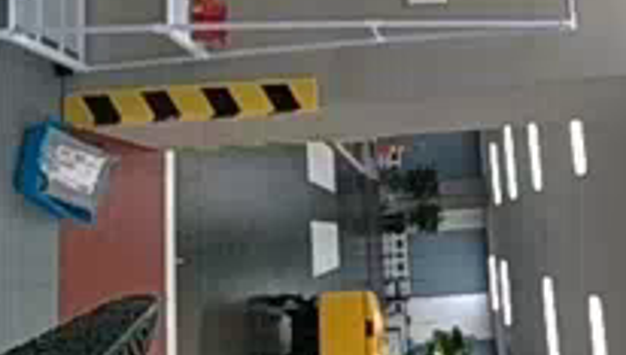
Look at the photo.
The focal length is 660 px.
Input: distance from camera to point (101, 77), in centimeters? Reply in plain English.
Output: The depth of point (101, 77) is 216.8 cm.
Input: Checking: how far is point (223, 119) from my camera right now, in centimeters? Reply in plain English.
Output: From where the picture was taken, point (223, 119) is about 232.6 cm away.
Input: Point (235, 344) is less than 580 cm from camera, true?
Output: Yes
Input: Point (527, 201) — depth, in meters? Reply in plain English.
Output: In this image, the depth of point (527, 201) is roughly 9.238 m.
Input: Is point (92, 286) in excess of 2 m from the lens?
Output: Yes
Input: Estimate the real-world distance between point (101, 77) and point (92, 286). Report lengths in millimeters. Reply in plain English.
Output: The Euclidean distance from point (101, 77) to point (92, 286) measures 705 mm.
